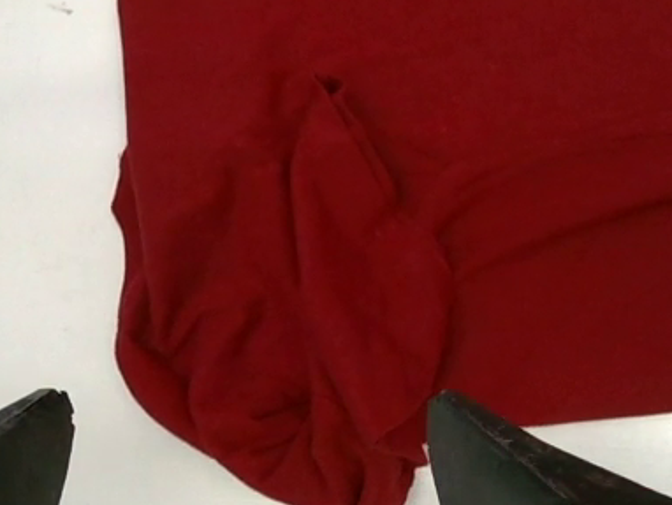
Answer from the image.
Operator: Please estimate how far pixel (99, 365) lies from pixel (46, 477). Report lengths in cm.
Robot: Roughly 27.5 centimeters.
Operator: Judging from the image, how far is pixel (178, 238) from pixel (16, 280)? Report lengths in cm.
Robot: Roughly 12.8 centimeters.
Operator: whats closer to the camera pixel (99, 365) or pixel (7, 27)
Robot: Pixel (99, 365).
